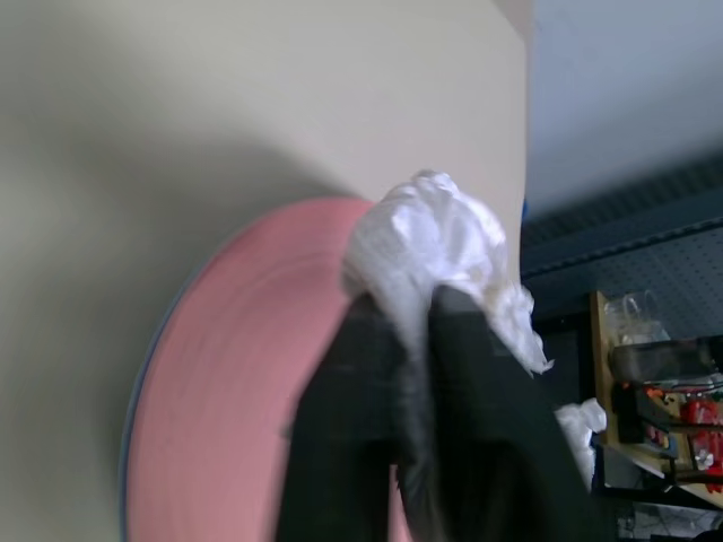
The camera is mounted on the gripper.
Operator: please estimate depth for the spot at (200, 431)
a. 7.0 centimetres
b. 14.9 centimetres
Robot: b
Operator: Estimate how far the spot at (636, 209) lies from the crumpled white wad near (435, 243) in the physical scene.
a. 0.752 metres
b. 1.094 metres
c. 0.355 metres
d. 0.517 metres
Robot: b
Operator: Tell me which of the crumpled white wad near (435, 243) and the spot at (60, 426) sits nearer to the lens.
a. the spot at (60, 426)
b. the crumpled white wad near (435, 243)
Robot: b
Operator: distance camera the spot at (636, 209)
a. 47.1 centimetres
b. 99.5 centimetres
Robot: b
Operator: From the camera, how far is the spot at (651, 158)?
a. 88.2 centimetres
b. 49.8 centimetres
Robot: a
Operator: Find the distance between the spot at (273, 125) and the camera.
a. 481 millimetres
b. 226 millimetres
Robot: b
